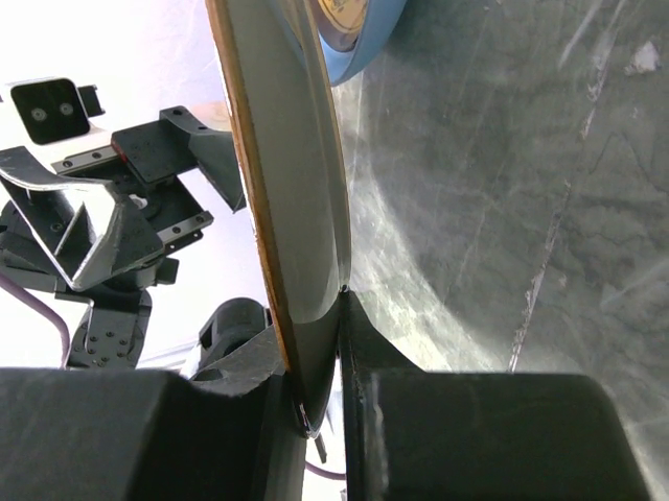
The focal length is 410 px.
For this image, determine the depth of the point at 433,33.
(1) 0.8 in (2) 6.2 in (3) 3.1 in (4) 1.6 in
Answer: 2
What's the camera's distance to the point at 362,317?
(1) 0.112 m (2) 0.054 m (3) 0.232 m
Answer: 1
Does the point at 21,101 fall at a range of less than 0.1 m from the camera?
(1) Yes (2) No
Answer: 2
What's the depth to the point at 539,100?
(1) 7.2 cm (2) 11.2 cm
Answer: 2
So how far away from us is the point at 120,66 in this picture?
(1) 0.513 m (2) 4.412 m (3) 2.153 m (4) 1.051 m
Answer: 1
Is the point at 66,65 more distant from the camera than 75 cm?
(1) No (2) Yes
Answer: 1
